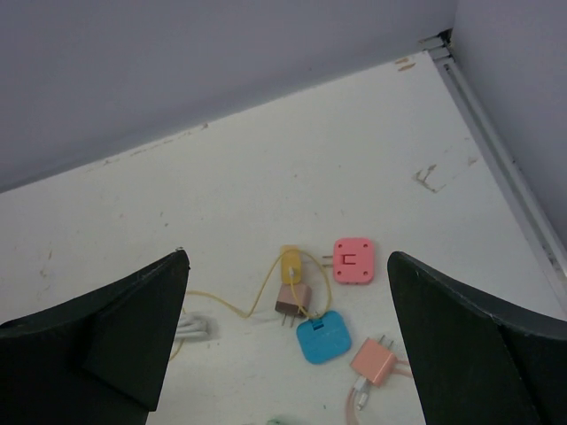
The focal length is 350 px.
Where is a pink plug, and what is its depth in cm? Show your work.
Pixel: (355, 260)
Endpoints: (353, 237), (353, 283)
Span in the image = 283 - 237 = 46 px
True span ~ 6.6 cm
Depth = focal length * true span / span in the image = 350 * 6.6 / 46 = 50.2 cm
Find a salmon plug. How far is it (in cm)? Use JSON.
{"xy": [376, 360], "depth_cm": 41.5}
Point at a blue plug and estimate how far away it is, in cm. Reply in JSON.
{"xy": [323, 337], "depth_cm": 45.6}
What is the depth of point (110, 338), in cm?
8.6
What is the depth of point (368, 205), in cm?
53.5
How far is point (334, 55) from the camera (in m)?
0.660
